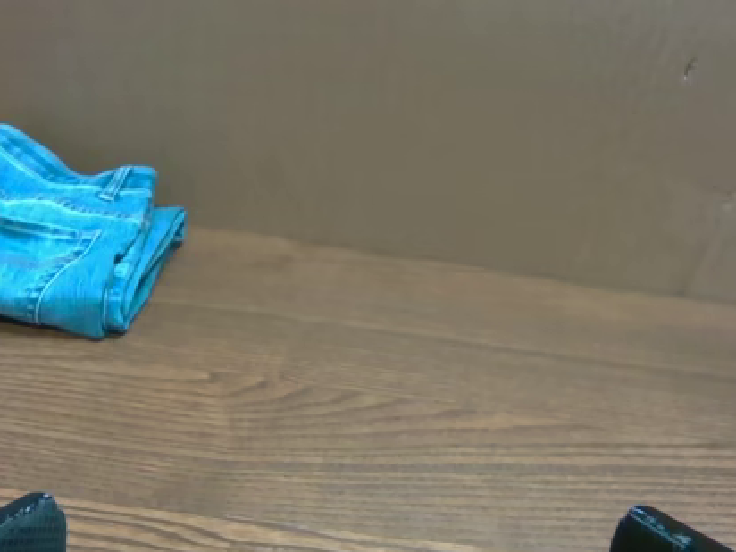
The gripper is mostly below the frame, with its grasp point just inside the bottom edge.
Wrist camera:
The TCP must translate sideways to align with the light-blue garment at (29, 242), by twenty-four centimetres left.
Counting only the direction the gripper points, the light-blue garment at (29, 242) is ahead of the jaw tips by thirty-five centimetres.
